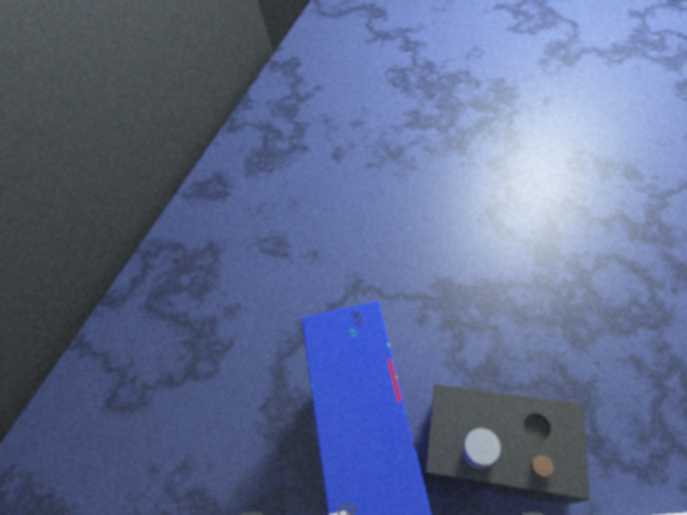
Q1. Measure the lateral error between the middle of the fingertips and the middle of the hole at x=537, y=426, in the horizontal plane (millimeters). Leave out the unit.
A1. 100

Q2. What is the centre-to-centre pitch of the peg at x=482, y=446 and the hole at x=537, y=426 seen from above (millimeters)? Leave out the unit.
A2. 40

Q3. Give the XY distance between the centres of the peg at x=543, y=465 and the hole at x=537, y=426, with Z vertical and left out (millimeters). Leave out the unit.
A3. 23

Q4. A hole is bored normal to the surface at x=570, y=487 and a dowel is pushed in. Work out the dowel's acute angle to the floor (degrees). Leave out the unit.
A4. 89

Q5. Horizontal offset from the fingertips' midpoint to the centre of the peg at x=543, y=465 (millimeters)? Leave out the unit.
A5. 87

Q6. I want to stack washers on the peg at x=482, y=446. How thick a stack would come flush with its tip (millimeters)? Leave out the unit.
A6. 19

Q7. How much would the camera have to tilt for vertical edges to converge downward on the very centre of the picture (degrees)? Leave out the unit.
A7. 34

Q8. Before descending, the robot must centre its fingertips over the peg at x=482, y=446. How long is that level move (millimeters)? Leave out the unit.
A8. 62

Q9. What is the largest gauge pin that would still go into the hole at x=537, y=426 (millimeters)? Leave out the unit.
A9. 16

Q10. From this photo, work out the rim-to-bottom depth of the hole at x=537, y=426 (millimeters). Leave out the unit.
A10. 6

